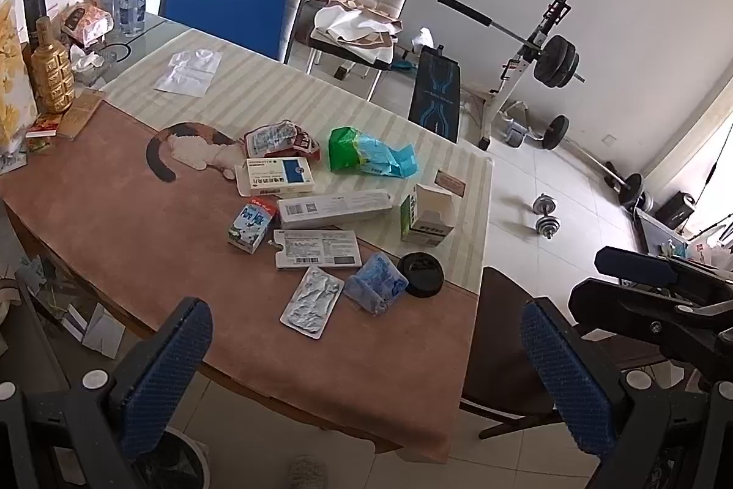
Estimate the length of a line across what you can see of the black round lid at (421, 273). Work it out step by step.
True size ≈ 8.3 cm
Endpoints: (413, 252), (431, 296)
Apparent size = √((431 − 413)² + (296 − 252)²) = 48 px
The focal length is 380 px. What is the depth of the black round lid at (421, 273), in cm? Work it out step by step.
Depth = focal length × true size ÷ apparent size = 380 × 8.3 ÷ 48 = 65.7 cm
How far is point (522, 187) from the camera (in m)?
2.10
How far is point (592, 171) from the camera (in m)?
2.57
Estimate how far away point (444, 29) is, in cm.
233.0
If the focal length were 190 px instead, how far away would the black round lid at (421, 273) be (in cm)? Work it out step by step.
Depth = focal length × true size ÷ apparent size = 190 × 8.3 ÷ 48 = 32.9 cm
